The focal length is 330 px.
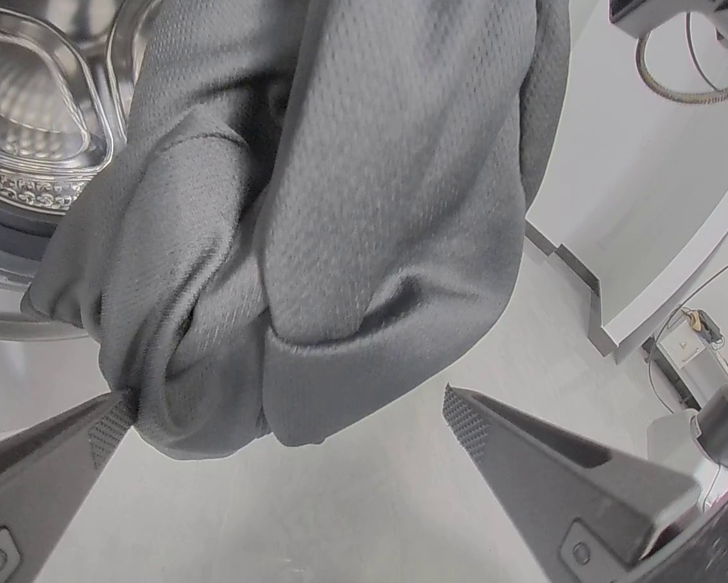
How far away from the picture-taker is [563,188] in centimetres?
211.0

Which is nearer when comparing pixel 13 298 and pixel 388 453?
pixel 13 298

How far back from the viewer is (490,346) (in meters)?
1.124

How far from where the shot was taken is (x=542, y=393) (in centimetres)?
112.1

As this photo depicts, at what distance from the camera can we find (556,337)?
150.2 cm

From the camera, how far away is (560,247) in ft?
8.043

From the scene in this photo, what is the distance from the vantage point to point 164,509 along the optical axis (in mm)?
380

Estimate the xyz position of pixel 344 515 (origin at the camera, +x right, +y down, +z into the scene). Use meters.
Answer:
(-0.016, 0.380, 0.529)

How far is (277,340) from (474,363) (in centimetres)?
101.1

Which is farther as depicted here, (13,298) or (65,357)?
(65,357)

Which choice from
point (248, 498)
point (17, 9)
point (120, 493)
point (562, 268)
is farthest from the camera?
point (562, 268)

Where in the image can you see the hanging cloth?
[334, 158]

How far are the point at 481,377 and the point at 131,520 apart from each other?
90.0 cm

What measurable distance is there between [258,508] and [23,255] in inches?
18.61

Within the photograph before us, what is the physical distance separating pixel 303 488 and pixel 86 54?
718mm

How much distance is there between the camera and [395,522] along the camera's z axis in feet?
1.869

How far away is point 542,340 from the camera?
4.533 feet

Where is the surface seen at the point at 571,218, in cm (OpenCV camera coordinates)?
(146.0, -43.8, 218.4)
